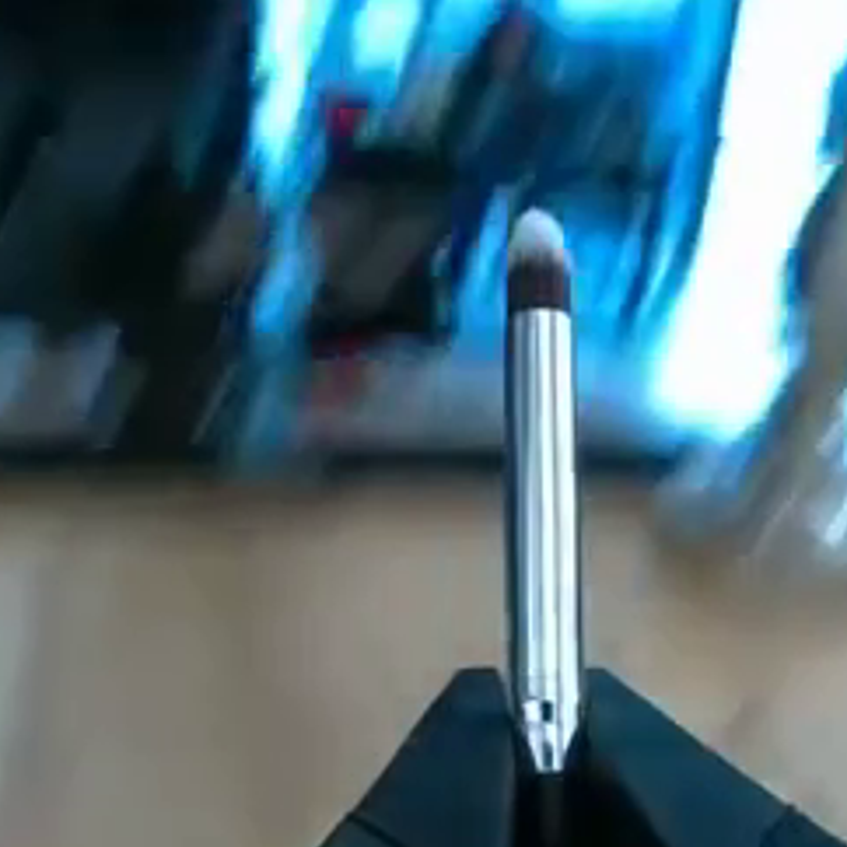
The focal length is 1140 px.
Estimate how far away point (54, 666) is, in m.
0.402
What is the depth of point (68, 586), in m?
0.459
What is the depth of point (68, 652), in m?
0.414
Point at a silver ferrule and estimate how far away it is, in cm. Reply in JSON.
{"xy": [540, 334], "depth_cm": 10.1}
